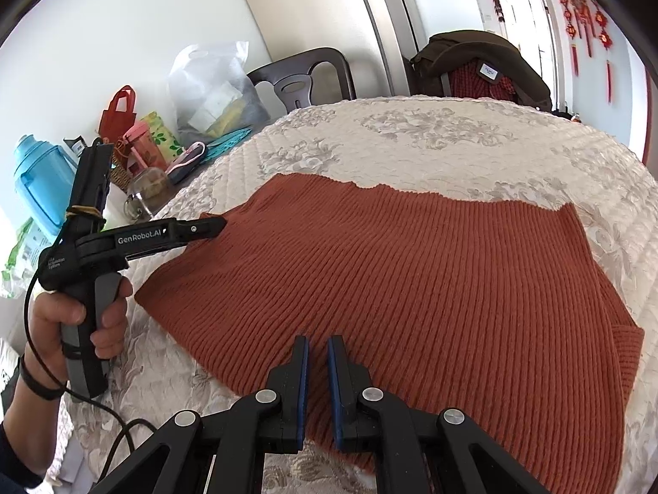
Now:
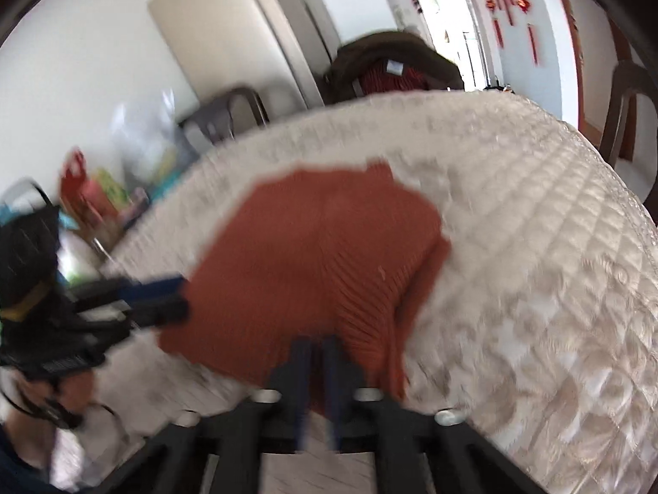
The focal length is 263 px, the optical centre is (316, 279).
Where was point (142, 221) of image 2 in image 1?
[195, 177]
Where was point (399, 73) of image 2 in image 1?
[492, 79]
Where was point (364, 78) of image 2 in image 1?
[454, 74]
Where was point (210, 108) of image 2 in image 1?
[289, 67]
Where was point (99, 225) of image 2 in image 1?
[142, 174]
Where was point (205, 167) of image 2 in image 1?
[286, 128]
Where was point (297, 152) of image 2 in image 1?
[427, 140]
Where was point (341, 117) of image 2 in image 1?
[461, 111]
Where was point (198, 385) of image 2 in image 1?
out of view
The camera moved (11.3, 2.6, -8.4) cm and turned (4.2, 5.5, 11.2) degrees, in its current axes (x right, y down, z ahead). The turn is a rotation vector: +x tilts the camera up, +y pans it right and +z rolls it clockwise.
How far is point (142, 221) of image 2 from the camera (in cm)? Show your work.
Same point in image 1: (195, 177)
Lens distortion: too large to triangulate
Estimated depth ~ 50.1 cm
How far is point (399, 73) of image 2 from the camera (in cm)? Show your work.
Same point in image 1: (492, 79)
Lens distortion: too large to triangulate
Estimated depth ~ 82.7 cm
